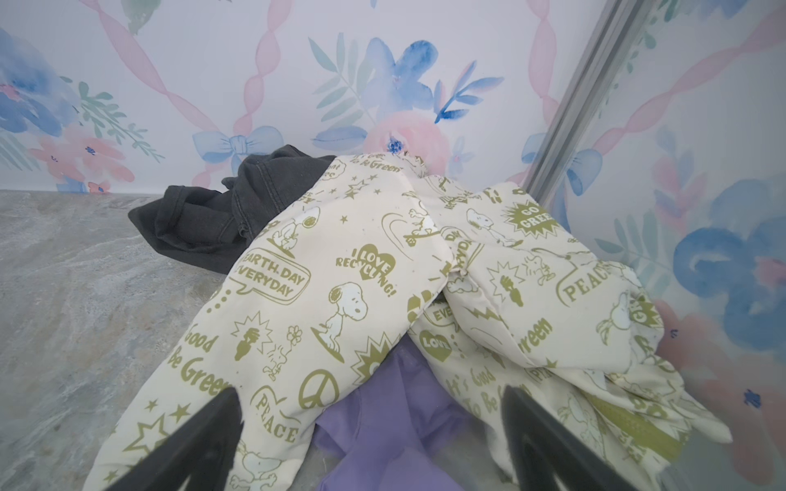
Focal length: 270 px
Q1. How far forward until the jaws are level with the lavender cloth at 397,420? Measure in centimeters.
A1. 6.9 centimeters

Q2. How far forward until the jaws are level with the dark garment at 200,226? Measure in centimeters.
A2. 23.1 centimeters

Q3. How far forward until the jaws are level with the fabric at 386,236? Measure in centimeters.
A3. 16.3 centimeters

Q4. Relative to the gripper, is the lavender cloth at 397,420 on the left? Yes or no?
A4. No

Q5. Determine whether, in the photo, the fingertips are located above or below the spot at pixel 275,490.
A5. Above

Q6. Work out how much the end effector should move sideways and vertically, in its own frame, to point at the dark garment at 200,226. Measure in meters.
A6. Left: 0.192 meters / down: 0.035 meters

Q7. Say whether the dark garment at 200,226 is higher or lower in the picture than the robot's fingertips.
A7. Higher

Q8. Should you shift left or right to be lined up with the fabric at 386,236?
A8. Right

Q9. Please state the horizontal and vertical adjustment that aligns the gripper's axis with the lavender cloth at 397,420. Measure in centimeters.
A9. Right: 2.1 centimeters / down: 11.8 centimeters

